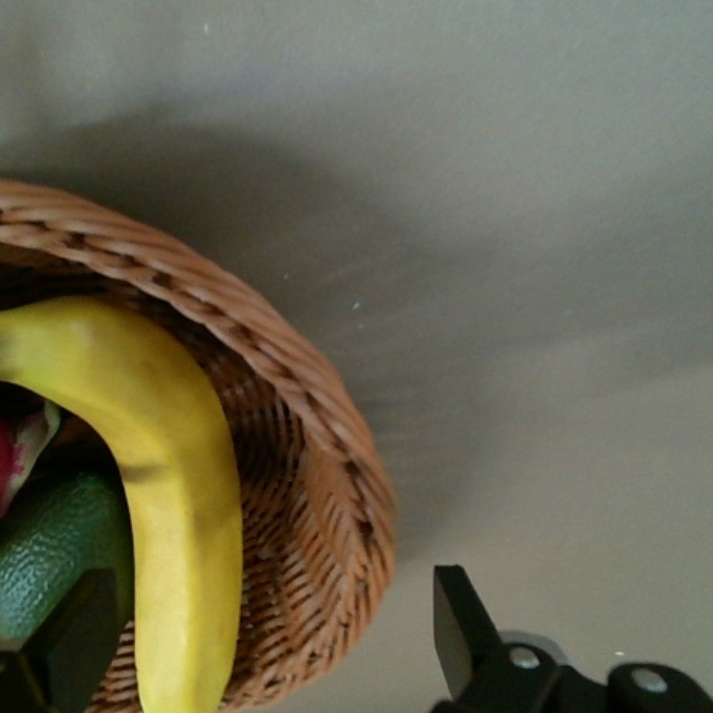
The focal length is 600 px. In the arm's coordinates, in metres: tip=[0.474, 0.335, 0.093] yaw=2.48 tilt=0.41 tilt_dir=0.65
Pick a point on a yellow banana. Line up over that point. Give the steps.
Yellow banana: at (166, 488)
Going straight down, the gripper lands at: (311, 395)
Offset right in the image ≈ -0.044 m
Offset up in the image ≈ -0.001 m
Image right, in the arm's axes = (cos(yaw), sin(yaw)) = (cos(2.48), sin(2.48)) = (-0.789, 0.614)
Image up, in the arm's axes = (-sin(yaw), cos(yaw)) = (-0.614, -0.789)
Move = offset right × image right + offset up × image up = -0.044 × (-0.789, 0.614) + (-0.001) × (-0.614, -0.789) = (0.035, -0.026) m
Goal = tip + move = (0.474, 0.335) + (0.035, -0.026) = (0.509, 0.309) m
Length of the move = √(0.035² + (-0.026)²) = 0.044 m
Lined up before moving (within 0.02 m)? 0.044 ≥ 0.02, so no
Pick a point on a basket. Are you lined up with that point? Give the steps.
Basket: at (312, 442)
Going straight down, the gripper lands at: (311, 395)
Offset right in the image ≈ 0.008 m
Offset up in the image ≈ 0.026 m, ignoring height (the point only appears below the landing spot because of the viewpoint)
Image right, in the arm's axes = (cos(yaw), sin(yaw)) = (cos(2.48), sin(2.48)) = (-0.789, 0.614)
Image up, in the arm's axes = (-sin(yaw), cos(yaw)) = (-0.614, -0.789)
Move = offset right × image right + offset up × image up = 0.008 × (-0.789, 0.614) + 0.026 × (-0.614, -0.789) = (-0.022, -0.016) m
Goal = tip + move = (0.474, 0.335) + (-0.022, -0.016) = (0.452, 0.319) m
Length of the move = √((-0.022)² + (-0.016)²) = 0.027 m
Lined up (within 0.02 m)? 0.027 ≥ 0.02, so no
